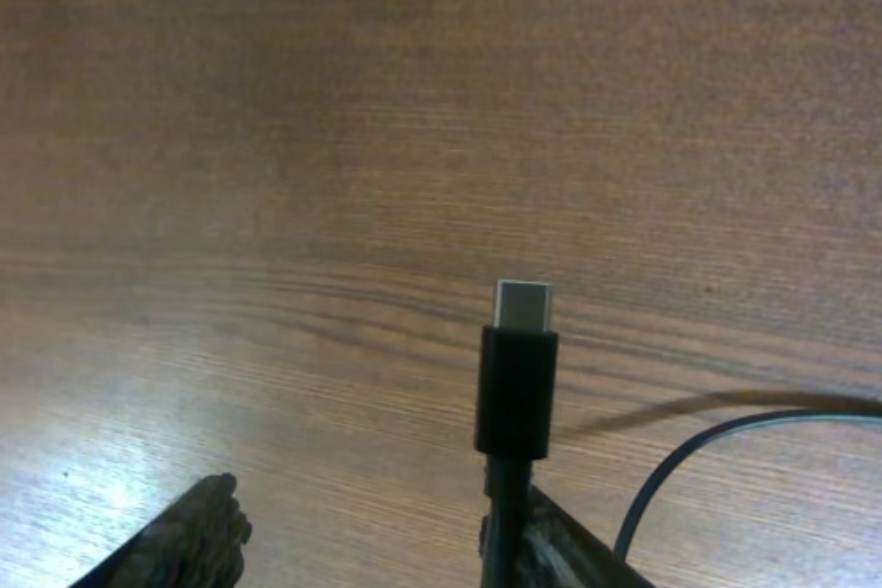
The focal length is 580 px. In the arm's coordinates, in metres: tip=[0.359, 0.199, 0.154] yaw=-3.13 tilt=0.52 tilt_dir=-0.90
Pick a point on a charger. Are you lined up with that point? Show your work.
Charger: at (517, 385)
Spot straight below the gripper: (500, 369)
Offset right in the image ≈ 0.023 m
Offset up in the image ≈ 0.022 m (measured in the arm's xy plane; from this camera angle, the point appears below the landing spot)
Image right, in the arm's axes = (cos(yaw), sin(yaw)) = (cos(-3.13), sin(-3.13)) = (-1.000, -0.012)
Image up, in the arm's axes = (-sin(yaw), cos(yaw)) = (0.012, -1.000)
Move = offset right × image right + offset up × image up = 0.023 × (-1.000, -0.012) + 0.022 × (0.012, -1.000) = (-0.023, -0.022) m
Goal = tip + move = (0.359, 0.199) + (-0.023, -0.022) = (0.336, 0.177) m
Length of the move = √((-0.023)² + (-0.022)²) = 0.032 m
Lined up (within 0.02 m)? 0.032 ≥ 0.02, so no
